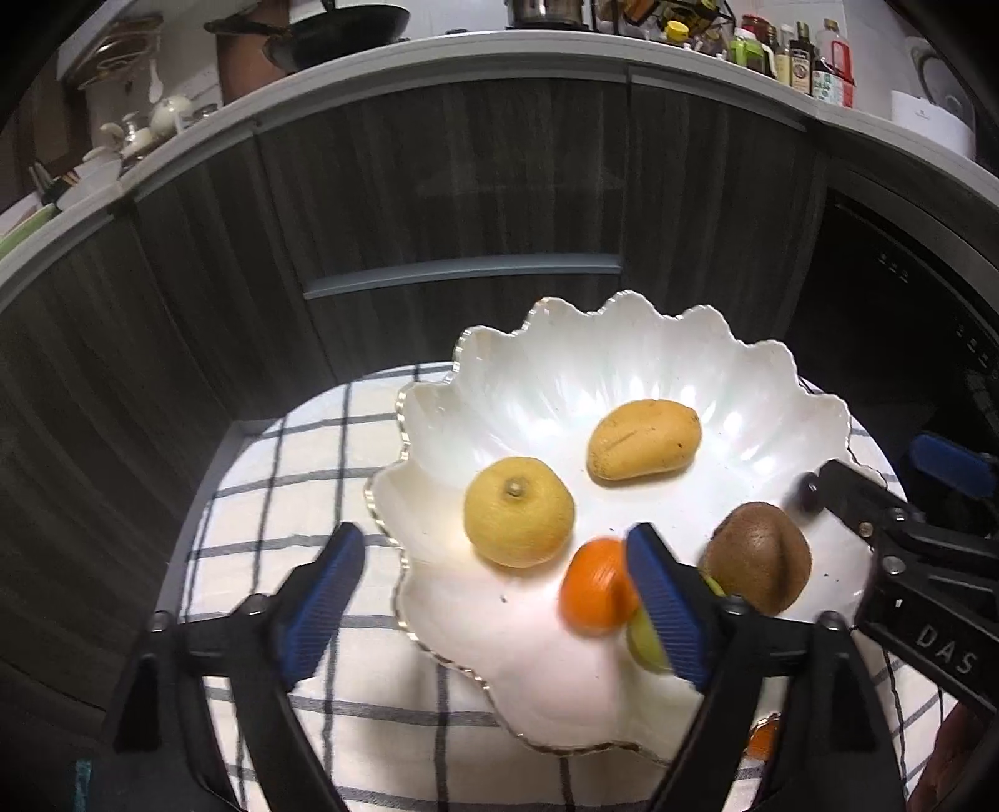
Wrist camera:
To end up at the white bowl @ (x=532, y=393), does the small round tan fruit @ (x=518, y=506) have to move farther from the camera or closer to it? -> farther
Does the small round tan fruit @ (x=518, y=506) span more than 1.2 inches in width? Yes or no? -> yes
